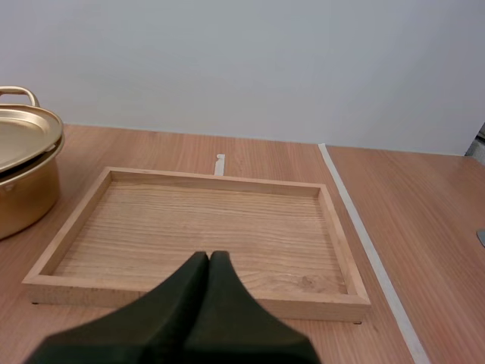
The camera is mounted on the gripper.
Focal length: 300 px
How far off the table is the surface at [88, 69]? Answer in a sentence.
It's 8.9 cm up.
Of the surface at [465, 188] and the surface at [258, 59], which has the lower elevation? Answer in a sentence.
It's the surface at [465, 188].
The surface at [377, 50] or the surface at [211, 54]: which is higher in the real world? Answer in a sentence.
It's the surface at [377, 50].
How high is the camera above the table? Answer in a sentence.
The camera is at 21.8 cm.
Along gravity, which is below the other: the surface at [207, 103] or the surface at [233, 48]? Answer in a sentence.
The surface at [207, 103] is lower.
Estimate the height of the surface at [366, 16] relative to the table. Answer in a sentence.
Its height is 19.0 cm.
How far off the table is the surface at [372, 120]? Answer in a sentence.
Its height is 4.9 cm.
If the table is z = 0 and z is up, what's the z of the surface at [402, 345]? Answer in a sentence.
Its height is 0.0 cm.
